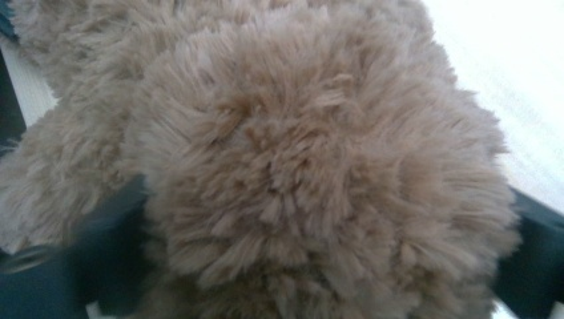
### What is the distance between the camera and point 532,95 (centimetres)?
18.9 centimetres

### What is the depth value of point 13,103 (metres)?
0.225 metres

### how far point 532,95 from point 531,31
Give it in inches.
2.3 inches

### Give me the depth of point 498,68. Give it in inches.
7.9 inches

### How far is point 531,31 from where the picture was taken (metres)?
0.210 metres

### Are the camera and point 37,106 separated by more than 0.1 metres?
yep

